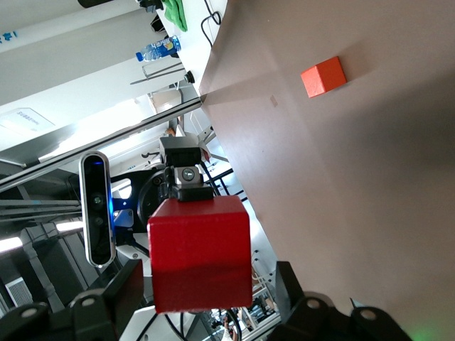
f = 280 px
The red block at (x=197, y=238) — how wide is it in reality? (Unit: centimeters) About 5 cm
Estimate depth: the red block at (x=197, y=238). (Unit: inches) About 6 in
